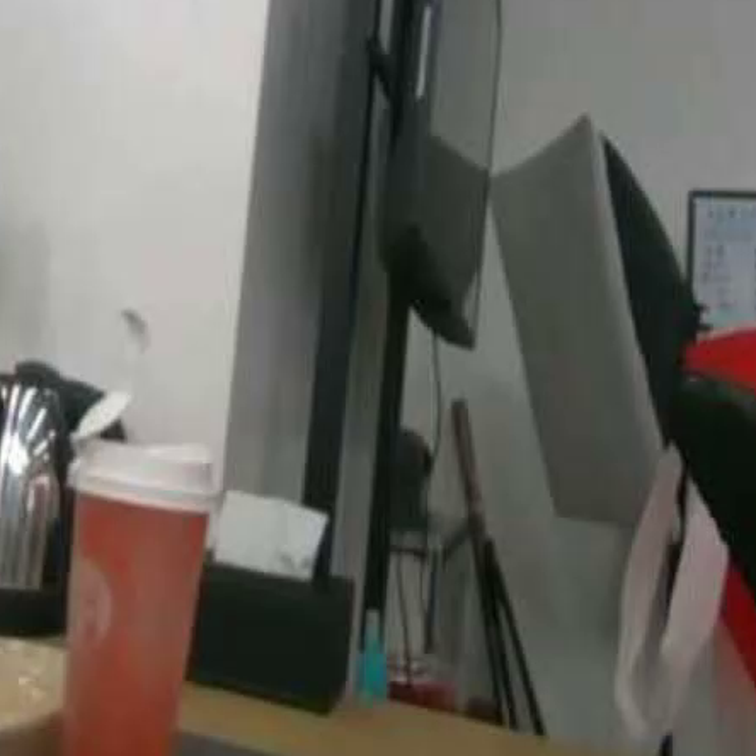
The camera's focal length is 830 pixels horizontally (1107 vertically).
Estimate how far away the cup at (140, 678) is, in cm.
45.1
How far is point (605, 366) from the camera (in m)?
1.83
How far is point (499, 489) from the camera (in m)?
3.26
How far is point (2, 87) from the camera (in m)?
1.17
